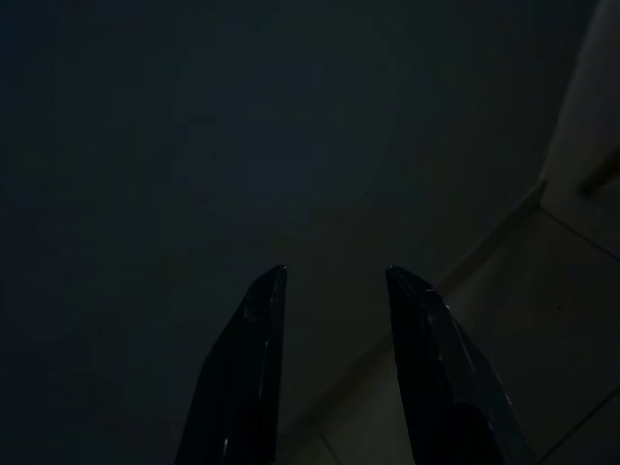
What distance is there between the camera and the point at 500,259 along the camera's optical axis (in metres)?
0.860

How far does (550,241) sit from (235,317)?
3.019ft

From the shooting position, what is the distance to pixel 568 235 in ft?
2.741

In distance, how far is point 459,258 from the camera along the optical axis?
788mm

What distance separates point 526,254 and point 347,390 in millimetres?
489

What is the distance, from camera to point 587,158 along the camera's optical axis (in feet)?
2.650

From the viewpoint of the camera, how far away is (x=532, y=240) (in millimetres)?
853

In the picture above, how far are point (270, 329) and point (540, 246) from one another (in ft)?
3.001

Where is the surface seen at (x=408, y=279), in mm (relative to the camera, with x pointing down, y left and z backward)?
(12, -24, -98)

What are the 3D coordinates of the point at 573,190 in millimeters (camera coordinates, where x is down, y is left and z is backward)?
(-93, -573, -854)

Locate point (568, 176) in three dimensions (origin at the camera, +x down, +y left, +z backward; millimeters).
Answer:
(-118, -538, -820)

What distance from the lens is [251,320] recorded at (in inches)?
3.32

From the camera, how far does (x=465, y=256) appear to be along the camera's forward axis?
0.798 m

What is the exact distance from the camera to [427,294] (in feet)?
0.293

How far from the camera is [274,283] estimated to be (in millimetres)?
98
